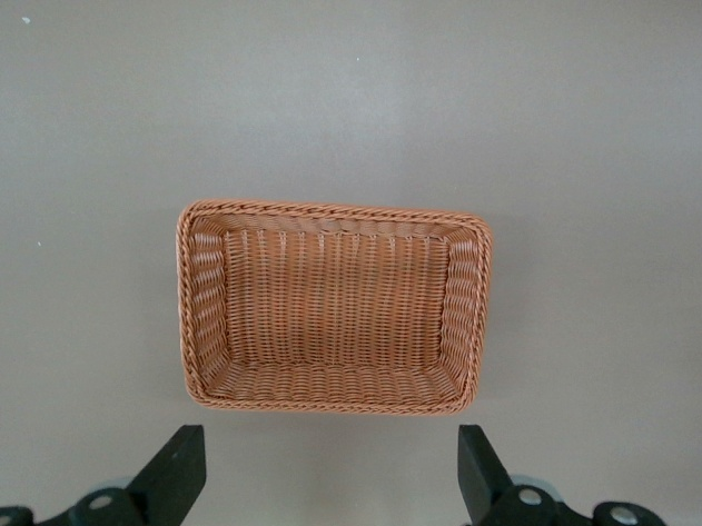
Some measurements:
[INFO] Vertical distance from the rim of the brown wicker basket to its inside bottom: 5.8 cm
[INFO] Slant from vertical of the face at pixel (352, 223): 25°
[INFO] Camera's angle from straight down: 11°
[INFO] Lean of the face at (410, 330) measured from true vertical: 89°
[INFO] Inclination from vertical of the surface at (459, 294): 24°
